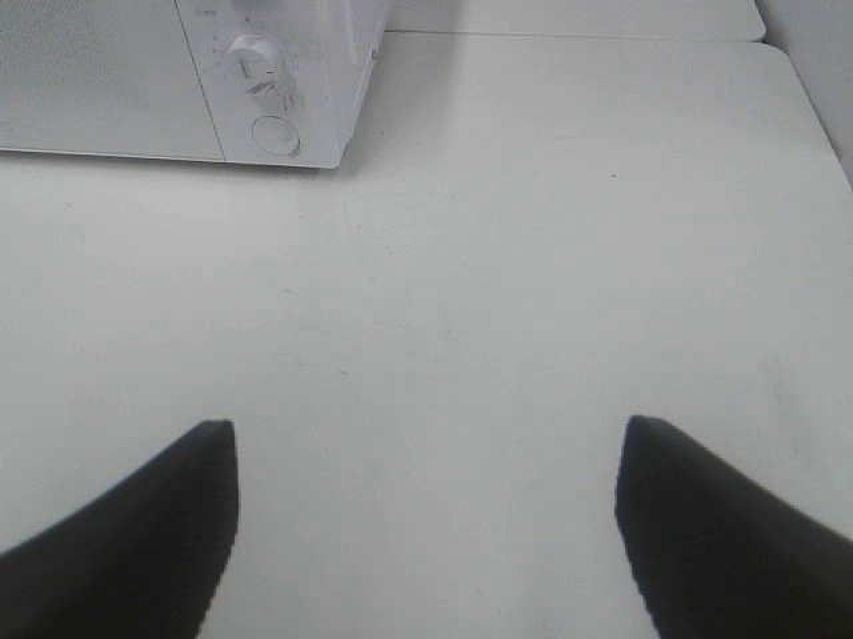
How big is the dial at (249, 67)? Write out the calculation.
True size ~ 3.5 cm
Edge pixels: (235, 79), (276, 47)
Size in the image = sqrt((276 - 235)**2 + (79 - 47)**2) = 52 px
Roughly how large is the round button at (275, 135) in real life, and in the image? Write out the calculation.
True size ~ 3.5 cm
Edge pixels: (253, 135), (299, 135)
Size in the image = 299 - 253 = 46 px
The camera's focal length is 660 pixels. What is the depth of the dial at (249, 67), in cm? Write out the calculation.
Distance from the camera = focal length * true size / size in the image = 660 * 3.5 / 52 = 44.4 cm
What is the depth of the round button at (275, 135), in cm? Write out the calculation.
Distance from the camera = focal length * true size / size in the image = 660 * 3.5 / 46 = 50.2 cm
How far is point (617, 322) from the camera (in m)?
0.439
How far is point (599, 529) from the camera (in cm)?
35.2
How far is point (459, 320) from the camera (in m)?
0.444
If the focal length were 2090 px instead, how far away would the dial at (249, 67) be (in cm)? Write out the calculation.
Distance from the camera = focal length * true size / size in the image = 2090 * 3.5 / 52 = 140.7 cm
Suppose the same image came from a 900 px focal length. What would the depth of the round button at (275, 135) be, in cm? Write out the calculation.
Distance from the camera = focal length * true size / size in the image = 900 * 3.5 / 46 = 68.5 cm
